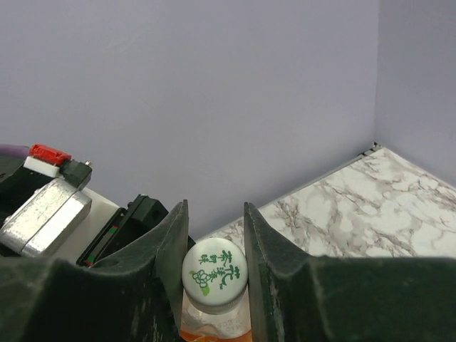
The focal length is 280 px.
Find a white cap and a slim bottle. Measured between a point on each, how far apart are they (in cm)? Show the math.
White cap: at (214, 266), depth: about 11.5 cm
Slim bottle: at (212, 298), depth: about 10.9 cm
Difference in the image plane: about 1.1 cm
Depth difference = 11.5 - 10.9 = 0.6 cm
Straight-line distance = sqrt(difference in the image plane^2 + depth difference^2) = sqrt(1.1^2 + 0.6^2) = 1.3 cm
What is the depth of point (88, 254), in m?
0.188
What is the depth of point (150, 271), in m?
0.069
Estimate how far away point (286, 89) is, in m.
0.648
